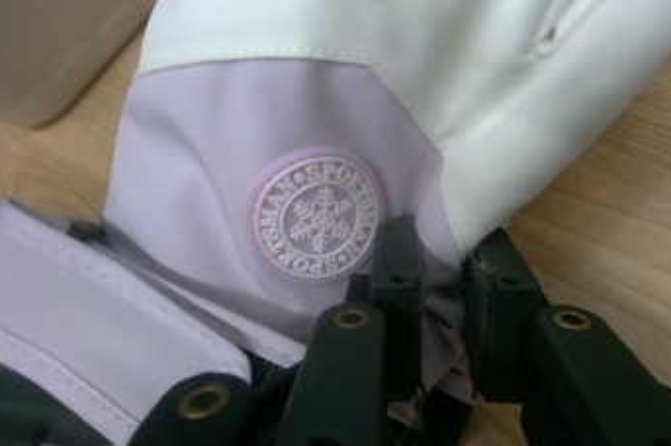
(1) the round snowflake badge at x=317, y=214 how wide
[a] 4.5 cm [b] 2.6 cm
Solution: b
